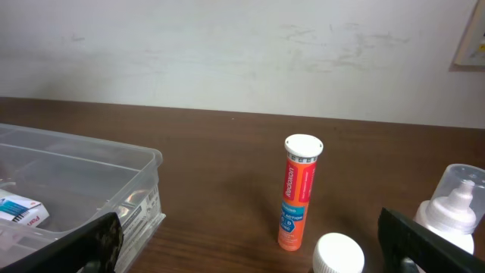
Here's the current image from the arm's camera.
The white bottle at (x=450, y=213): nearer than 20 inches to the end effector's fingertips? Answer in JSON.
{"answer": true}
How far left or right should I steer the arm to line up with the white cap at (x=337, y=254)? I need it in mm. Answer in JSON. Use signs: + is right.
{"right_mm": 60}
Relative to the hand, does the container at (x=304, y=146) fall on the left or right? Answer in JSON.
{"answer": "right"}
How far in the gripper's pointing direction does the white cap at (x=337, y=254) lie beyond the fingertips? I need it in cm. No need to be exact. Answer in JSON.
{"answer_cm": 4}
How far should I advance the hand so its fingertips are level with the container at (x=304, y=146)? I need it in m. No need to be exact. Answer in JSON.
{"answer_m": 0.12}
